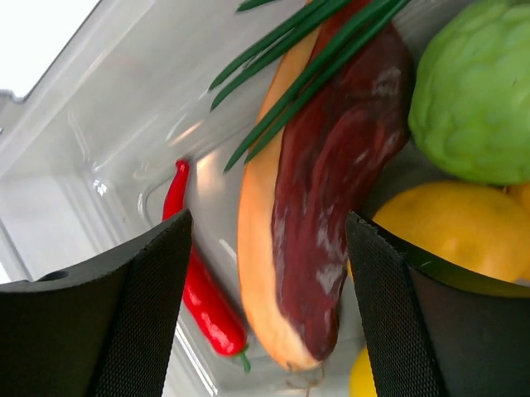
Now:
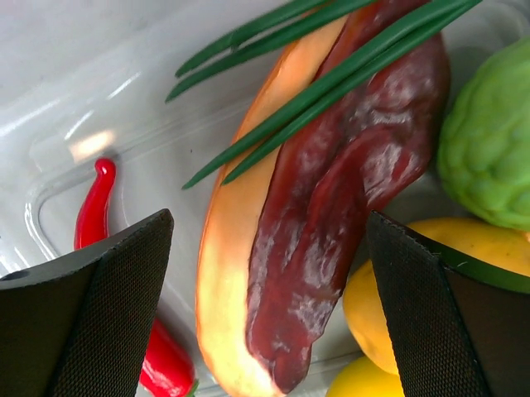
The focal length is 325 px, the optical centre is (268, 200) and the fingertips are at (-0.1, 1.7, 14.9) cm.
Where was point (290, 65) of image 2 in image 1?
[282, 72]
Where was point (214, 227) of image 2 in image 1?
[245, 199]
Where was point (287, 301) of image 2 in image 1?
[306, 264]
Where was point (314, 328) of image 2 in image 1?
[330, 292]
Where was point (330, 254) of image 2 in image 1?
[335, 221]
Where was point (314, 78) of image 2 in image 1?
[297, 78]
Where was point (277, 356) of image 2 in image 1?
[305, 319]
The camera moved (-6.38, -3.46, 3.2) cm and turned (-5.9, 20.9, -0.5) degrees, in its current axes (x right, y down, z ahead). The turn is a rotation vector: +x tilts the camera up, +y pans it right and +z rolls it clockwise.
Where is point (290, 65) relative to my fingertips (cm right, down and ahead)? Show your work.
Match in image 1: (282, 72)
Lens distortion: small
Without the rotation = (282, 72) rotated by (5.9, -20.9, 0.5) degrees = (159, 23)
Disparity in x = 159 - 290 = -131 px
Pixels from centre = 159 - 268 = -109 px
Depth = (focal length * move right - pixels from centre * move ahead) / disparity = (325 * (-6.38) - (-109) * 3.2) / (-131) = (-2073.5 - (-348.8)) / (-131) = -1724.7 / (-131) = 13.2 cm
Right of the camera = (x - centre x) * depth / focal length = (290 - 268) * 13.2 / 325 = 0.9 cm
Down from the camera = (y - centre y) * depth / focal length = (65 - 200) * 13.2 / 325 = -5.5 cm
From the fingertips = (right, down, depth) - fingertips = (0.9, -5.5, 13.2) - (-0.1, 1.7, 14.9) = (1.0, -7.2, -1.7) cm
If I closed now, would that point be between the fingertips? no
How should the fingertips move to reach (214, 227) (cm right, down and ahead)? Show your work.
Match in image 1: (245, 199)
Lens distortion: small
Without the rotation = (245, 199) rotated by (5.9, -20.9, 0.5) degrees = (116, 162)
Disparity in x = 116 - 214 = -98 px
Pixels from centre = 116 - 268 = -152 px
Depth = (focal length * move right - pixels from centre * move ahead) / disparity = (325 * (-6.38) - (-152) * 3.2) / (-98) = (-2073.5 - (-486.4)) / (-98) = -1587.1 / (-98) = 16.2 cm
Right of the camera = (x - centre x) * depth / focal length = (214 - 268) * 16.2 / 325 = -2.7 cm
Down from the camera = (y - centre y) * depth / focal length = (227 - 200) * 16.2 / 325 = 1.3 cm
From the fingertips = (right, down, depth) - fingertips = (-2.7, 1.3, 16.2) - (-0.1, 1.7, 14.9) = (-2.6, -0.4, 1.3) cm
If I closed now, would that point be between the fingertips? maybe
